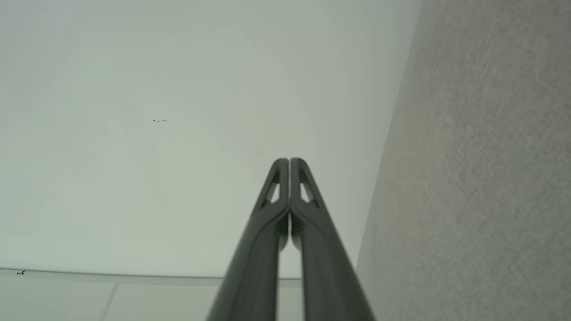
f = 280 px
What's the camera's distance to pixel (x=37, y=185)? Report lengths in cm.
approximately 82 cm
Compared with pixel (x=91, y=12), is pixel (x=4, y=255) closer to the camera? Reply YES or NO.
NO
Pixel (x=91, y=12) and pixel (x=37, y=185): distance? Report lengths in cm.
approximately 59 cm
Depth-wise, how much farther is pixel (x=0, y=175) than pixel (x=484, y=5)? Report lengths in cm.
approximately 61 cm
